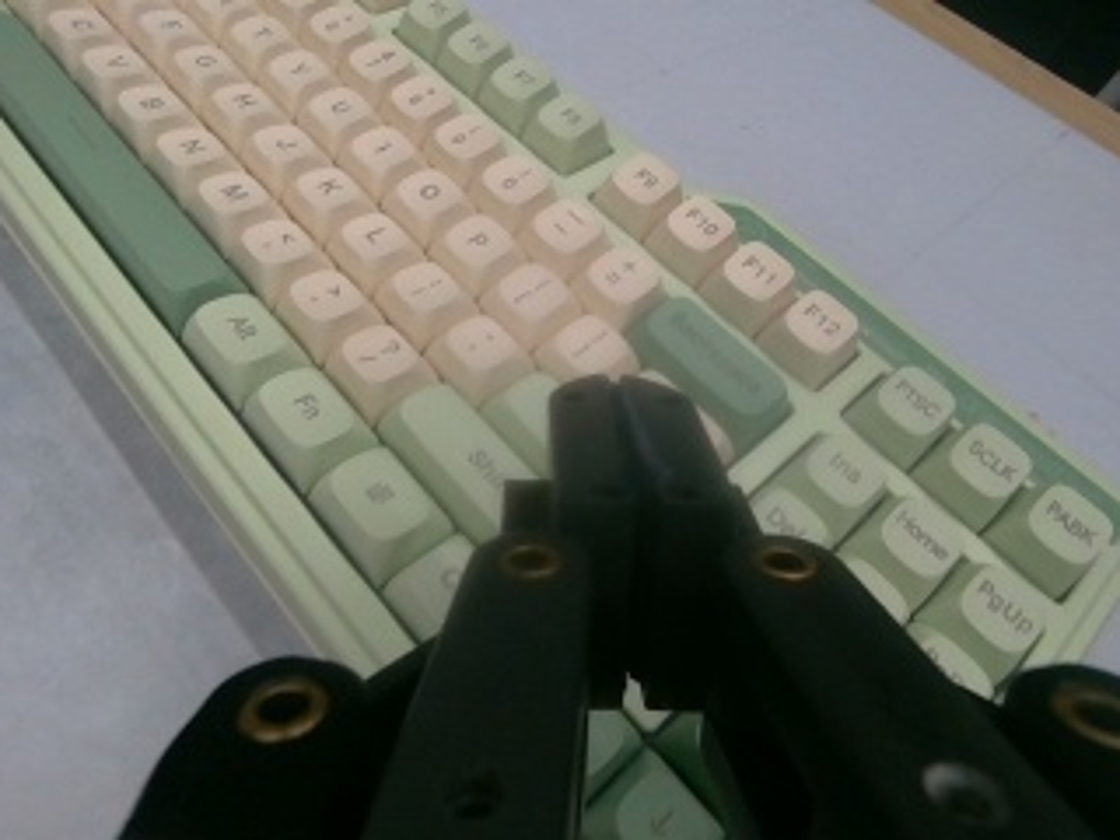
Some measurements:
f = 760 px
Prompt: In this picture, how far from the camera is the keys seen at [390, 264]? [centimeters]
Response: Approximately 17.0 cm.

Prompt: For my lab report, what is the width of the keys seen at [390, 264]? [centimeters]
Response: Somewhere near 1.6 cm.

